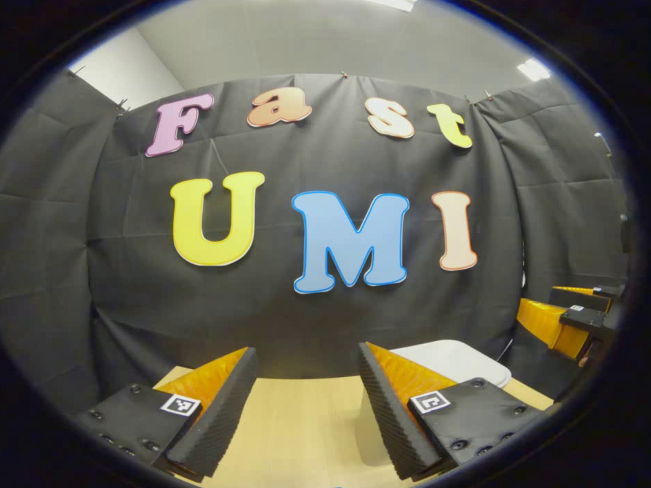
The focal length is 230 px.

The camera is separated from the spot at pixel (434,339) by 734 millimeters.
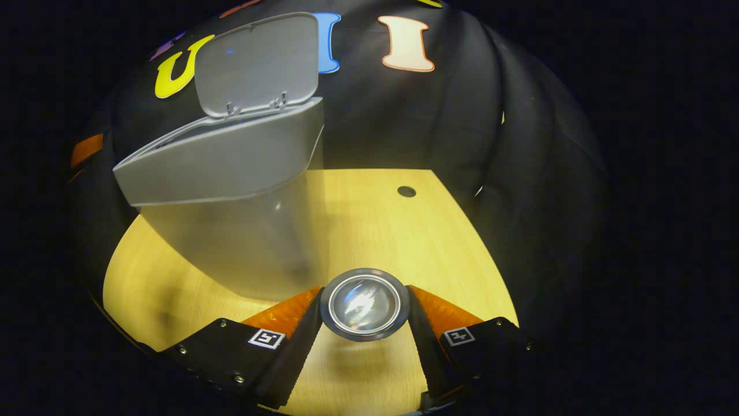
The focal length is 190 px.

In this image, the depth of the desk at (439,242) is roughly 348 millimeters.
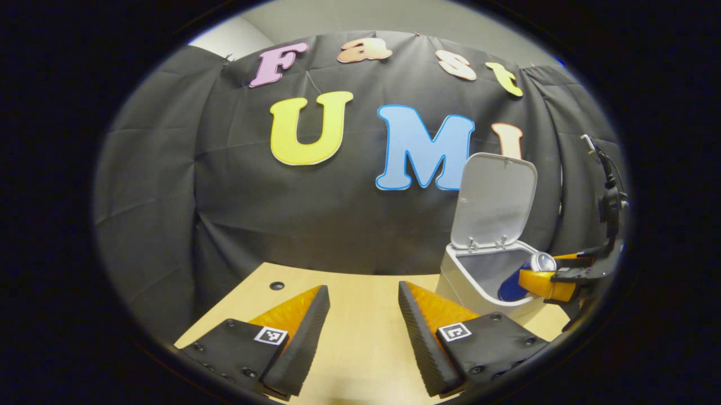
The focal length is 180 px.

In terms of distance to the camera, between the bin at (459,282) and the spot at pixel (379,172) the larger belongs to the spot at pixel (379,172).
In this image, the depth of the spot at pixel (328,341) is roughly 334 millimeters.
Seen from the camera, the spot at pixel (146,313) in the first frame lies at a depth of 588 millimeters.
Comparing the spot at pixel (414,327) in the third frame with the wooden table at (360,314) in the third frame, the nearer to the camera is the spot at pixel (414,327) in the third frame.
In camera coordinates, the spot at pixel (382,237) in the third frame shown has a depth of 664 millimeters.
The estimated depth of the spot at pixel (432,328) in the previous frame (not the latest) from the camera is 79 millimeters.
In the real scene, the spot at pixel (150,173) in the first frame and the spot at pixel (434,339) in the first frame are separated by 1379 millimeters, point to point.
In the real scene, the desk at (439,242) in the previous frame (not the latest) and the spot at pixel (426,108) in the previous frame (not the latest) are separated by 432 millimeters, point to point.
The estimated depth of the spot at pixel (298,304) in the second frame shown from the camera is 108 millimeters.
